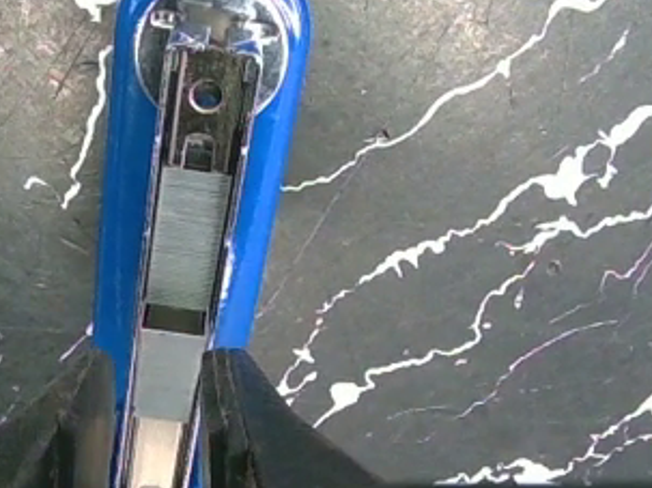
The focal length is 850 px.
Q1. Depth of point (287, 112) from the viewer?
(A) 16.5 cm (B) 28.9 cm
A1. A

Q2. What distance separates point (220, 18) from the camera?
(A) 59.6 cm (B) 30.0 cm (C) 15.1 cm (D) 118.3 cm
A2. C

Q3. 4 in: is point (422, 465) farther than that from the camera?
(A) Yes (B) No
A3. A

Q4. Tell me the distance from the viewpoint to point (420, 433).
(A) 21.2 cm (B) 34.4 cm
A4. A

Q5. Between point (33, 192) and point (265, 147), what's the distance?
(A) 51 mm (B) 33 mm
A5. A

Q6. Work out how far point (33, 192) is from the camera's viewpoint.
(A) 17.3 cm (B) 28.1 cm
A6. A

